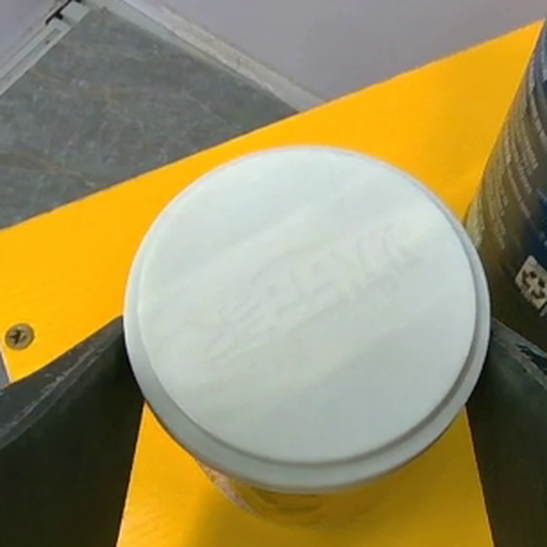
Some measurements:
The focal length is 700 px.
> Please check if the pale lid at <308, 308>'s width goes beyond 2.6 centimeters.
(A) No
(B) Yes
(B) Yes
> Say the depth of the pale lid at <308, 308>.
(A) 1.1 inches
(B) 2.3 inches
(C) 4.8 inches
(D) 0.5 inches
(C) 4.8 inches
